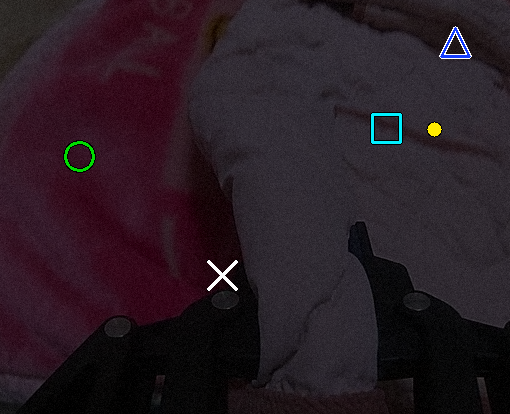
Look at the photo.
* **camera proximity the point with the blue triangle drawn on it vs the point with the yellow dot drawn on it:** point with the yellow dot drawn on it
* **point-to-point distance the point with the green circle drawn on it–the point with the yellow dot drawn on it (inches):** 9.7
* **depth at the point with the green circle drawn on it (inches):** 8.2
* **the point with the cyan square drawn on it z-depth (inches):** 8.6
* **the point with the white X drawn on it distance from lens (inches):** 7.3
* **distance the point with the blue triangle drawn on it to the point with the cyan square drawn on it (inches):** 7.4
